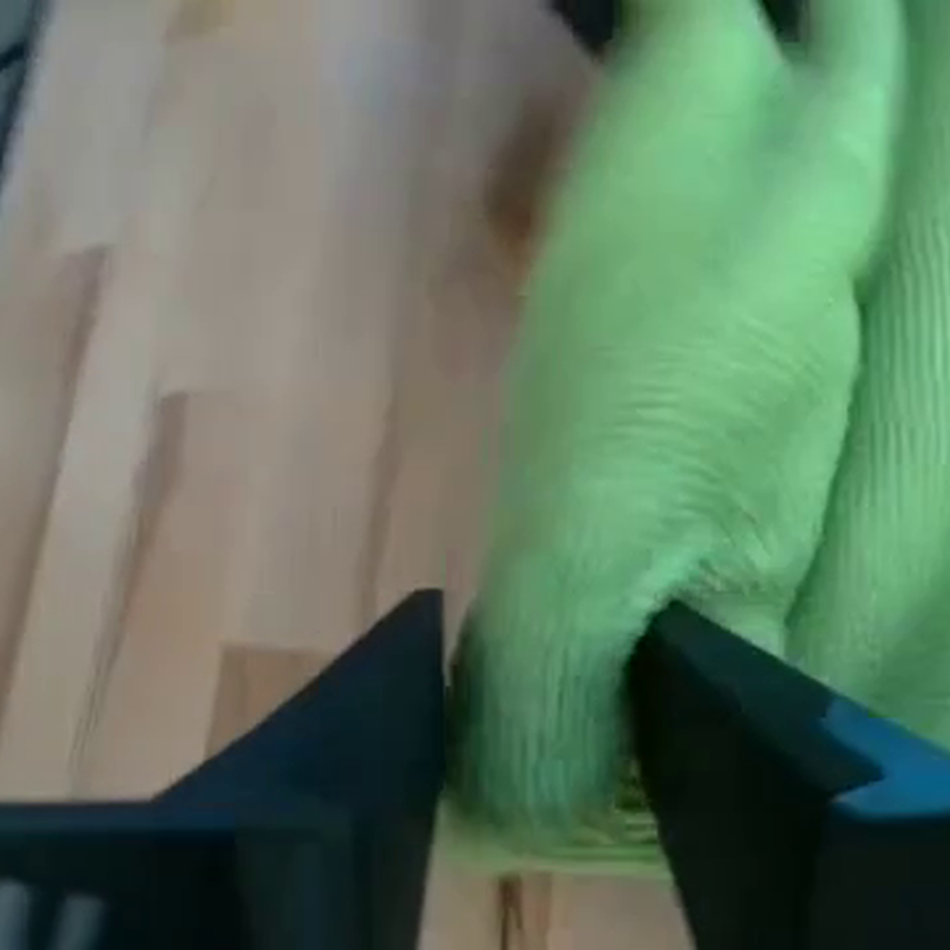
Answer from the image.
Estimate the distance from the camera to the lime green microfiber towel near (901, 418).

116 mm

In the wrist camera image, what side-to-side and up-down translation aligns the tool tip with the lime green microfiber towel?

right by 50 mm / up by 23 mm

